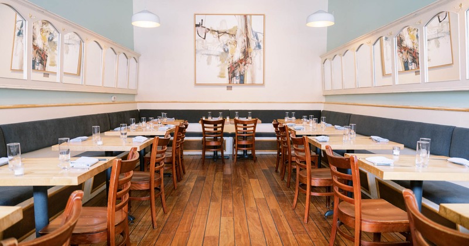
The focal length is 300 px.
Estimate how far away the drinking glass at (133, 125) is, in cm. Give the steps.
Edges: (132, 118), (132, 130)
Physical size ≈ 19.2 cm
Apparent size = 130 - 118 = 12 px
Depth = focal length · physical size / apparent size = 300 · 19.2 / 12 = 480.0 cm
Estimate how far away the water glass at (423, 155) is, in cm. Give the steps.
Edges: (423, 140), (421, 167)
Physical size ≈ 20.8 cm
Apparent size = √((423 - 421)² + (167 - 140)²) = 27 px
Depth = focal length · physical size / apparent size = 300 · 20.8 / 27 = 231.1 cm
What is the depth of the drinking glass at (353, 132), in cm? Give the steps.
Edges: (352, 123), (352, 138)
Physical size ≈ 18.0 cm
Apparent size = 138 - 123 = 15 px
Depth = focal length · physical size / apparent size = 300 · 18.0 / 15 = 360.0 cm
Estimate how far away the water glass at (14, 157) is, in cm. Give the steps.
Edges: (12, 142), (17, 175)
Physical size ≈ 22.5 cm
Apparent size = √((17 - 12)² + (175 - 142)²) = 33 px
Depth = focal length · physical size / apparent size = 300 · 22.5 / 33 = 204.5 cm
